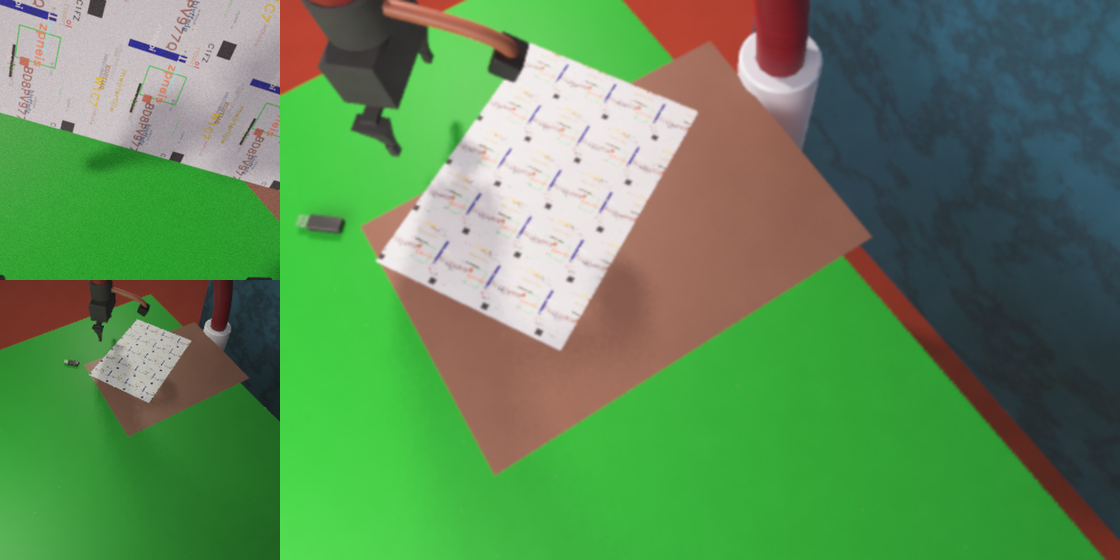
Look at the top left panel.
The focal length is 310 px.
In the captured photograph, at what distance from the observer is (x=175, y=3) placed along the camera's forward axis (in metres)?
0.129

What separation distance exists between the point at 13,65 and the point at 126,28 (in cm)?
5.5

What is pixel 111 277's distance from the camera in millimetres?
215

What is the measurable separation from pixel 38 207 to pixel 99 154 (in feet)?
0.178

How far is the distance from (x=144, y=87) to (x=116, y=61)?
0.018 m

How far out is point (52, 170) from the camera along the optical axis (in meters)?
0.170

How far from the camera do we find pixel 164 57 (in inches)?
5.52

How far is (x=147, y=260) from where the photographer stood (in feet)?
0.678

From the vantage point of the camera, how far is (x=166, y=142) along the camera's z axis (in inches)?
6.37

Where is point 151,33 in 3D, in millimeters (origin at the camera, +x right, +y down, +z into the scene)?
(5, -47, 135)

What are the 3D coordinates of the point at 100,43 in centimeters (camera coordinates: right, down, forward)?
(-1.8, -4.3, 13.6)

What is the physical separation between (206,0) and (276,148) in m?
0.084

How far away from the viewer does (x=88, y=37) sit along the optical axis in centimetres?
13.5

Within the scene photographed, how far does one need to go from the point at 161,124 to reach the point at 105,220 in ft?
0.241

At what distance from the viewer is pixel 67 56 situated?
0.139 m

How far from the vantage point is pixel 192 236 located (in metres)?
0.196

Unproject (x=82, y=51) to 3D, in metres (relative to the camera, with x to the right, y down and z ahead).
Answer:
(-0.026, -0.040, 0.138)

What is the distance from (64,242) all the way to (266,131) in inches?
5.49
